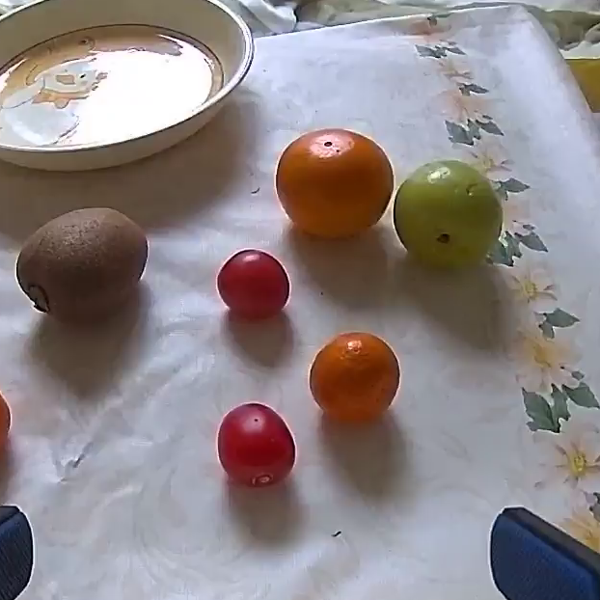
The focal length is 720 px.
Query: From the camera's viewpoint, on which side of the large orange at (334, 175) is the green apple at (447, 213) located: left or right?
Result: Right
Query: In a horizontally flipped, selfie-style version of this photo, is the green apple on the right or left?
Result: Left
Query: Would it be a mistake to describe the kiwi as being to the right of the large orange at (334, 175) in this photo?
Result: Yes
